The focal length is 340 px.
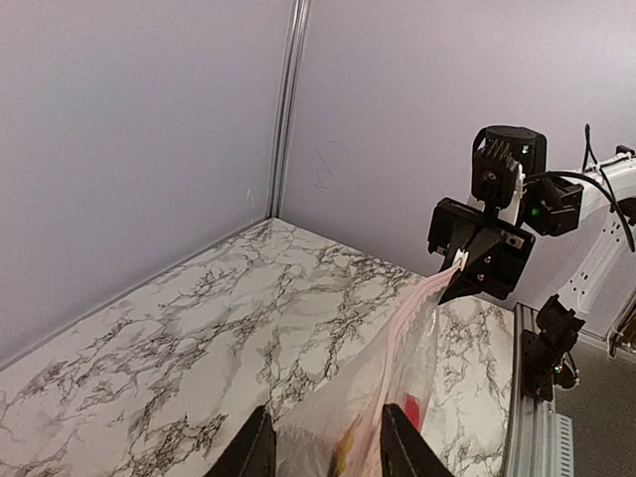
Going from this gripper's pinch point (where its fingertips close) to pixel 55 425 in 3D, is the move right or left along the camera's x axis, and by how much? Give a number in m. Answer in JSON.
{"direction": "left", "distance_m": 0.365}

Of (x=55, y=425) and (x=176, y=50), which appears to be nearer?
(x=55, y=425)

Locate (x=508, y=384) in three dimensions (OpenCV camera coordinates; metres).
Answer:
(0.335, 0.253, 0.512)

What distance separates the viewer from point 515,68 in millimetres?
567

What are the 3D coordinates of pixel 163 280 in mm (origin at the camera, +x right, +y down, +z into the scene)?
(-326, 72, 625)

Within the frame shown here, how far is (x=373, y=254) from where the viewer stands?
0.892 metres

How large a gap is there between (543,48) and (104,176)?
0.888 meters

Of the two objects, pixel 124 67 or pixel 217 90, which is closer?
pixel 124 67

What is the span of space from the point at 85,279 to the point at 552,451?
843 mm

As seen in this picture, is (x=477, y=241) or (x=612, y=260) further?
(x=612, y=260)

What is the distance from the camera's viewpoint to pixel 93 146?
0.438m

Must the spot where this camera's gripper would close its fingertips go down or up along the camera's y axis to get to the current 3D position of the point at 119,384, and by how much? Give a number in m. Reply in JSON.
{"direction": "down", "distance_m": 0.150}

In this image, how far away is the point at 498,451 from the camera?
38.7cm

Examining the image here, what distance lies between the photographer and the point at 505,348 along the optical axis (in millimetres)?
597

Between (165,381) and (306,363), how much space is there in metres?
0.222

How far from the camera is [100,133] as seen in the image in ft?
1.447

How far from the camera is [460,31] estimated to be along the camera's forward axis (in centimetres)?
59.1

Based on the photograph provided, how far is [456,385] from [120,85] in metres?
0.751

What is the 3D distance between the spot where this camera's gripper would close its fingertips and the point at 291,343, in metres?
0.471

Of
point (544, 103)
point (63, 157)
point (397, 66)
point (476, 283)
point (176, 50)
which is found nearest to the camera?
point (476, 283)

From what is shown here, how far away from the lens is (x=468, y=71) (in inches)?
24.36

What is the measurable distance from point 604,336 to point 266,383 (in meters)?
0.834

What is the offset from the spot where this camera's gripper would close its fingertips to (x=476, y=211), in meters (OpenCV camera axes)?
(0.144, -0.086, 0.204)

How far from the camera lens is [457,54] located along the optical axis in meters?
0.615

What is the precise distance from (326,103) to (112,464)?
2.808 ft

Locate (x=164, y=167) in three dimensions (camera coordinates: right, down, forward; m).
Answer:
(-0.311, -0.151, 0.591)

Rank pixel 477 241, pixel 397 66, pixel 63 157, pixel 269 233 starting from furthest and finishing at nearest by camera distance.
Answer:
1. pixel 269 233
2. pixel 397 66
3. pixel 63 157
4. pixel 477 241
